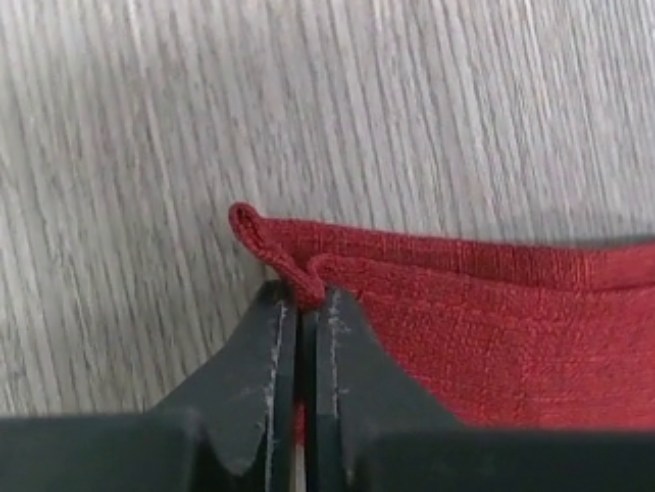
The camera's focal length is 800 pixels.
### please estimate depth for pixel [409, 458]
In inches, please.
1.3 in

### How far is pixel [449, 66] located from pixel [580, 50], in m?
0.033 m

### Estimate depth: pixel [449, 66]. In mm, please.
167 mm

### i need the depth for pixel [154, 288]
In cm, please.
14.7 cm

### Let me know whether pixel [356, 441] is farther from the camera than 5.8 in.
No

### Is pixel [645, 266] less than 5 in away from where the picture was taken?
No

